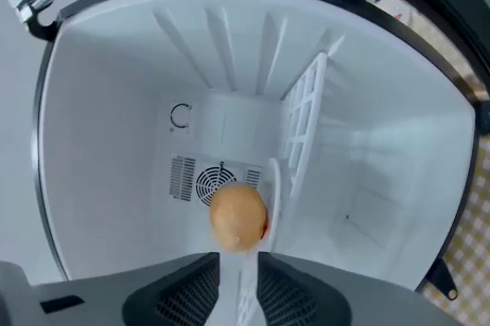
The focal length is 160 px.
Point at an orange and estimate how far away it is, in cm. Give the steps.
Position in the image: (238, 216)
Edges: (239, 183), (239, 252)
Size in the image = 252 - 183 = 69 px
Actual size ~ 7.0 cm
Distance = focal length * actual size / size in the image = 160 * 7.0 / 69 = 16.2 cm
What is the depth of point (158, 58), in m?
0.155
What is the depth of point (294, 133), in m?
0.156
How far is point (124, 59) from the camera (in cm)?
14.8
